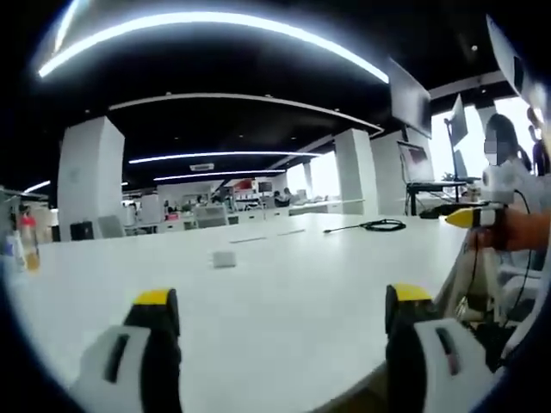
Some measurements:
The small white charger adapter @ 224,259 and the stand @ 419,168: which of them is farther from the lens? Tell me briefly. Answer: the stand
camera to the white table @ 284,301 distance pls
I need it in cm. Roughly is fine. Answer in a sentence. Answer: It's 21 cm away.
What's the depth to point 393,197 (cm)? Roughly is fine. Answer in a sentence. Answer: I'd estimate 437 cm.
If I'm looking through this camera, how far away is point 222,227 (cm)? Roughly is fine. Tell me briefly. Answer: 110 cm.
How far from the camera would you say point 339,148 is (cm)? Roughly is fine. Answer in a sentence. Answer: Its depth is about 486 cm.
